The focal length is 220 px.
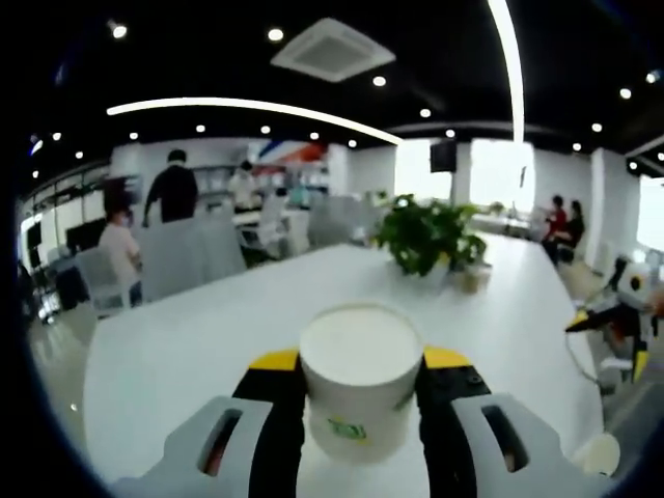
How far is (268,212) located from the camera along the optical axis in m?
2.434

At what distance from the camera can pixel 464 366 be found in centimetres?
7.3

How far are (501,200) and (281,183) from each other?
210.12 inches

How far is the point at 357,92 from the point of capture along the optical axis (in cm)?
321.6

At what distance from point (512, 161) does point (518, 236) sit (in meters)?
2.800

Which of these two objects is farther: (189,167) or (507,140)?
(507,140)

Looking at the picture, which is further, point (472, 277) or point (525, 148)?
point (525, 148)

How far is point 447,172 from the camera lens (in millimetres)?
1806

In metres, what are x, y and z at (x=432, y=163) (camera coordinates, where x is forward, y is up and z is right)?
(2.079, 0.967, 0.821)

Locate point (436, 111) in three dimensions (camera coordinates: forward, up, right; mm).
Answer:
(3686, 3018, 1726)

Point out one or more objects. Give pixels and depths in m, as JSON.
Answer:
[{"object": "paper cup", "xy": [359, 378], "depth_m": 0.070}, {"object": "white table", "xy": [208, 332], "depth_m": 0.444}]

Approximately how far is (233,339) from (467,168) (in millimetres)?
5735

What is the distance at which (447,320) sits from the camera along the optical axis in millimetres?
522

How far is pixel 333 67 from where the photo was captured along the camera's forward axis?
174.7 cm

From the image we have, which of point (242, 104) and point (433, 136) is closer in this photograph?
point (242, 104)

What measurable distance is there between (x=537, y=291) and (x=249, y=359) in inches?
37.39

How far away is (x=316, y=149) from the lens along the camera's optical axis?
5607 mm

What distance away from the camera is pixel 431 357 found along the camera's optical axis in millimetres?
84
